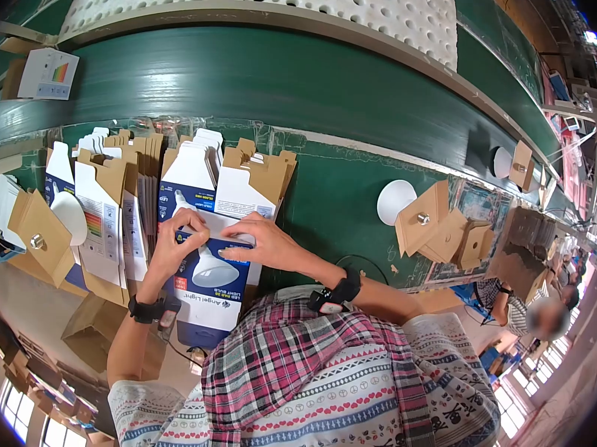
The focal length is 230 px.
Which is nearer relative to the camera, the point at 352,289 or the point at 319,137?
the point at 352,289

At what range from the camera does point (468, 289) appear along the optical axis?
1.189 metres

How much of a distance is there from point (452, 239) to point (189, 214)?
0.709 m

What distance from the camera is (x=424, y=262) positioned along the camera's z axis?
2.128 ft

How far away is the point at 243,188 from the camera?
0.422m

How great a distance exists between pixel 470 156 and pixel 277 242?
2.142ft

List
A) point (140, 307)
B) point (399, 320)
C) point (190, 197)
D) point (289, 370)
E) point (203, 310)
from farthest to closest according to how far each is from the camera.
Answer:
point (190, 197) → point (203, 310) → point (399, 320) → point (140, 307) → point (289, 370)

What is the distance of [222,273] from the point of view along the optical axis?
0.348 metres

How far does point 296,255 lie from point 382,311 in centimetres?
16.8

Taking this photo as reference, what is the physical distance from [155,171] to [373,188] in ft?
1.589

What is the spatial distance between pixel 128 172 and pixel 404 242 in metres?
0.568

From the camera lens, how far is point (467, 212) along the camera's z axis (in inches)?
24.21

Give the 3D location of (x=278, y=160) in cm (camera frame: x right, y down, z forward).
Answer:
(-3.9, -12.3, 43.4)

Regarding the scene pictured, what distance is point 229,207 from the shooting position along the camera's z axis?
434 millimetres

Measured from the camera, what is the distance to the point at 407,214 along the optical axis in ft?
1.400

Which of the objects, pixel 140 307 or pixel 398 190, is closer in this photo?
pixel 140 307

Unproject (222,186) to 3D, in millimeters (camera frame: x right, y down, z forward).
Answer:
(-142, -70, 413)

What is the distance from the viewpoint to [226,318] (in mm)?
380

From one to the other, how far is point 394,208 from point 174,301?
52.2 cm

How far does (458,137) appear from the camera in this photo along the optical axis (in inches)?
20.72

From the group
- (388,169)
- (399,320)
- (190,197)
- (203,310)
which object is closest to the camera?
(399,320)

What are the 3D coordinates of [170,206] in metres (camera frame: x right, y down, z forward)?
(-0.253, -0.032, 0.407)

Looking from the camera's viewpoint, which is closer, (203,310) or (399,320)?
(399,320)
